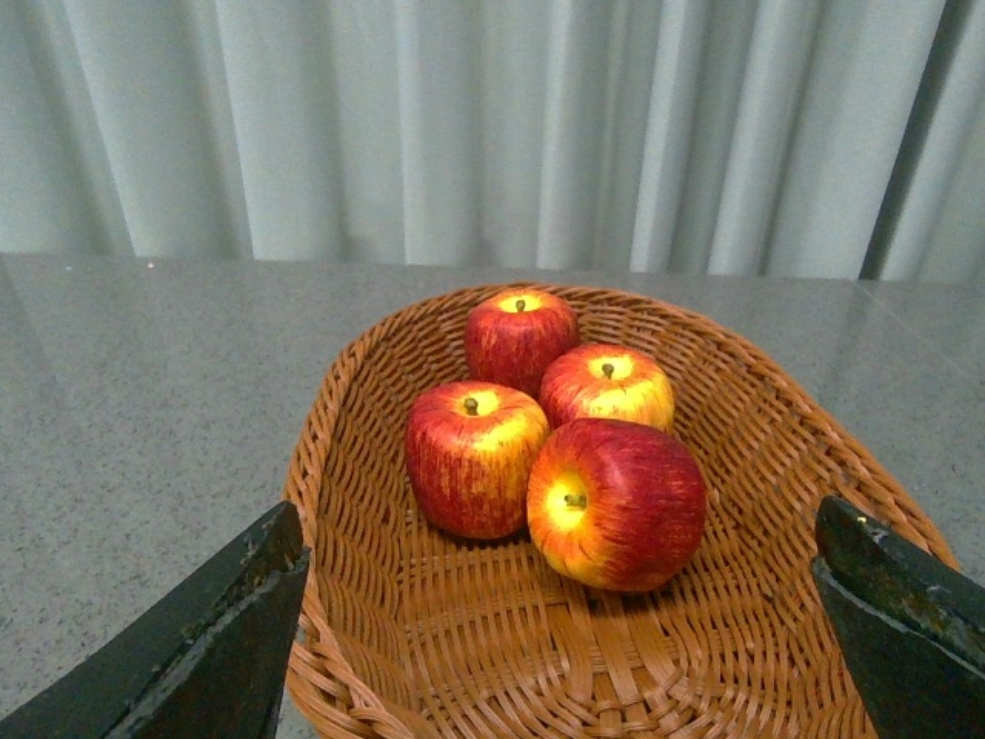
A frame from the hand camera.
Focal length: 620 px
How far does the arm still need to advance before the fingertips are even with the red-yellow apple at column 617, row 496, in m?
Answer: 0.093 m more.
Do we move right or left to line up with the red-yellow apple at column 617, row 496?
Answer: Right, that's it.
